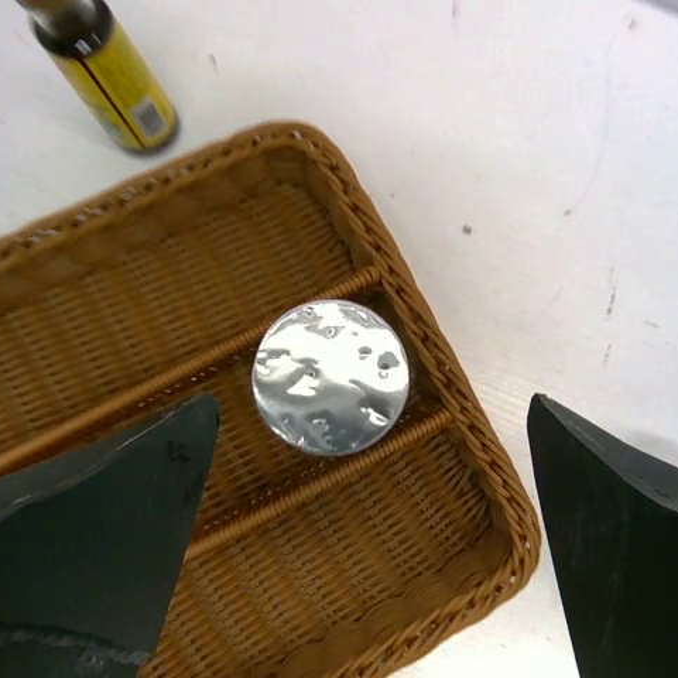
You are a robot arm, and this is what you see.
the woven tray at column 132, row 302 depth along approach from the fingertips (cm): 15
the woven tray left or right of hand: left
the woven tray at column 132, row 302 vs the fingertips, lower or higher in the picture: higher
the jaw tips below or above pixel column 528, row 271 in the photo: below
